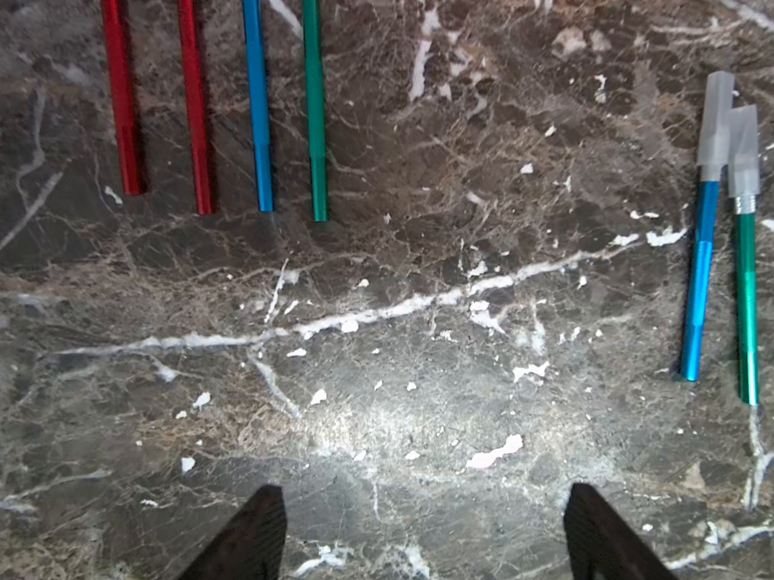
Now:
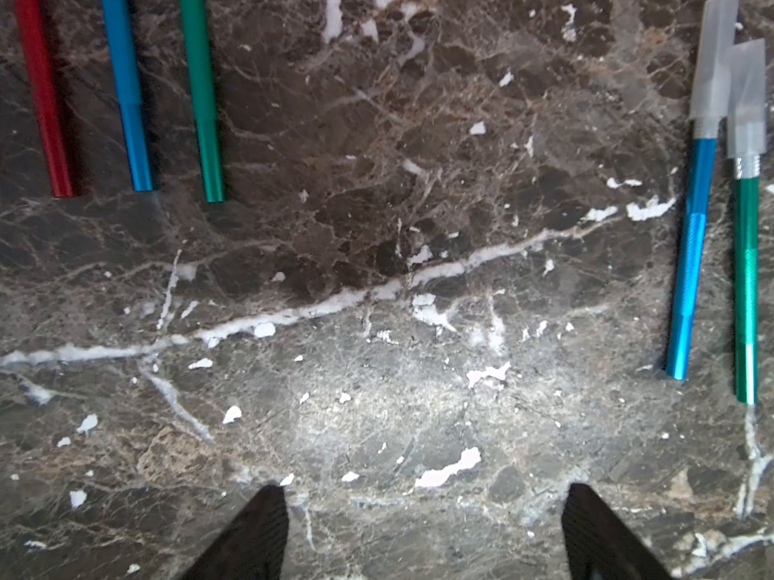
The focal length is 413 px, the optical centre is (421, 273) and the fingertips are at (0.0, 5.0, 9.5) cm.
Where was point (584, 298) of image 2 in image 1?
[611, 309]
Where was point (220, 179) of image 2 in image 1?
[325, 202]
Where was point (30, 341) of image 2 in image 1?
[163, 328]
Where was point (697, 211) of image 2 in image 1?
[704, 239]
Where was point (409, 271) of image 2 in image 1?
[468, 282]
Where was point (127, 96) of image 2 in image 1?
[260, 137]
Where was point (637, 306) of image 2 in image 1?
[656, 318]
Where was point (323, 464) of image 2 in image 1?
[390, 443]
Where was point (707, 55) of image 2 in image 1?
[711, 115]
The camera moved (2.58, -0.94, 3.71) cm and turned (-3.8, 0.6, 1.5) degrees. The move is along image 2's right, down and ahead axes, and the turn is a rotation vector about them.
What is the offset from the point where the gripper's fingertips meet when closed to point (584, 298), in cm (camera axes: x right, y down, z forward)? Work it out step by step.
Match in image 1: (611, 309)
Lens distortion: small
Corrected for the turn = (611, 309) rotated by (3.8, -0.6, -1.5) degrees = (606, 277)
Shift in x = 606 - 584 = 22 px
Pixels from centre = 606 - 421 = 185 px
Depth = (focal length * move right - pixels from centre * move ahead) / shift = (413 * 2.58 - 185 * 3.71) / 22 = (1065.54 - 686.35) / 22 = 379.19 / 22 = 17.2 cm
Right of the camera = (x - centre x) * depth / focal length = (584 - 421) * 17.2 / 413 = 6.8 cm
Down from the camera = (y - centre y) * depth / focal length = (298 - 273) * 17.2 / 413 = 1.0 cm
Offset = (right, down, depth) - fingertips = (6.8, 1.0, 17.2) - (0.0, 5.0, 9.5) = (6.8, -4.0, 7.7) cm
Between the fingers? no
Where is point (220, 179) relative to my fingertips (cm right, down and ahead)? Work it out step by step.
Match in image 1: (325, 202)
Lens distortion: small
Corrected for the turn = (325, 202) rotated by (3.8, -0.6, -1.5) degrees = (317, 176)
Shift in x = 317 - 220 = 97 px
Pixels from centre = 317 - 421 = -104 px
Depth = (focal length * move right - pixels from centre * move ahead) / shift = (413 * 2.58 - (-104) * 3.71) / 97 = (1065.54 - (-385.84)) / 97 = 1451.38 / 97 = 15.0 cm
Right of the camera: about -7.3 cm
Down from the camera: about -3.2 cm
Offset = (right, down, depth) - fingertips = (-7.3, -3.2, 15.0) - (0.0, 5.0, 9.5) = (-7.3, -8.2, 5.5) cm
Between the fingers? no
